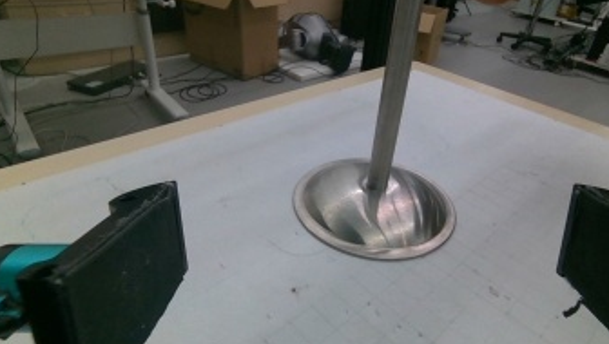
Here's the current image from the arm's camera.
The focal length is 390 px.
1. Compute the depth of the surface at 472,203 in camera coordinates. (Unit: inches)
About 14.9 in from the camera.
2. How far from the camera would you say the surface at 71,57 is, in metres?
The surface at 71,57 sits about 2.177 m away.
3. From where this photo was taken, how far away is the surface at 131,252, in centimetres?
6.8 cm.
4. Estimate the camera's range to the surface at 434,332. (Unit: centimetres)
I'd say 25.2 cm.
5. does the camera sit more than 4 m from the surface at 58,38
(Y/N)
N
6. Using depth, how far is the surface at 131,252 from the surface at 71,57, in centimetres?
Around 250.7 cm.
